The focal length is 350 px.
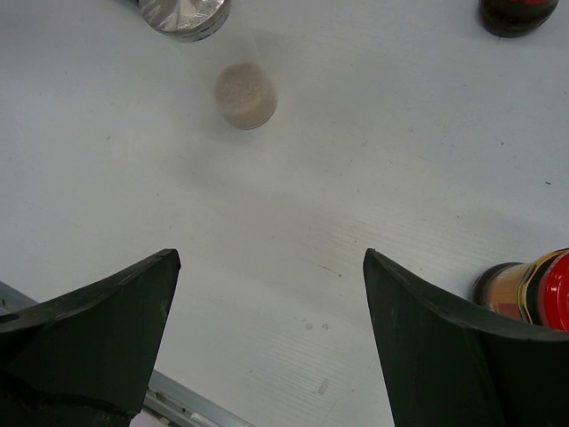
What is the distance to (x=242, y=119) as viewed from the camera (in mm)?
355

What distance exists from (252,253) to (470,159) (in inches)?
8.91

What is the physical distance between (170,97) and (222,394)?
0.33 m

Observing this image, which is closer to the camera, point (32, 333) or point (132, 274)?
point (32, 333)

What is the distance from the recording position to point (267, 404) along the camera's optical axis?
12.32 inches

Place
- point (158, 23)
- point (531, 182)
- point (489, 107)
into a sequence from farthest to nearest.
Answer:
point (489, 107), point (531, 182), point (158, 23)

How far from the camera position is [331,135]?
0.36 metres

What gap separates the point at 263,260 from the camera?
34.3 cm

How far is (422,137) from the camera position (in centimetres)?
33.7

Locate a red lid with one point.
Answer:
[557, 292]

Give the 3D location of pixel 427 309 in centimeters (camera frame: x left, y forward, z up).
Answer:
(-3.5, 8.6, -2.2)

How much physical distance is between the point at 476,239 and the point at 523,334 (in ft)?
0.90

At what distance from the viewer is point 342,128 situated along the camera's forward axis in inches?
14.02

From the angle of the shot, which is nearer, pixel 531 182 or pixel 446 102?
pixel 531 182

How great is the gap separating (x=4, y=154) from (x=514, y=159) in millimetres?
586

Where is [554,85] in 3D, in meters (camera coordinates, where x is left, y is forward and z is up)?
(-0.252, 0.322, 0.125)

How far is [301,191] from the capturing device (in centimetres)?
35.0

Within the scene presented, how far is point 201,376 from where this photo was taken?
0.33 meters
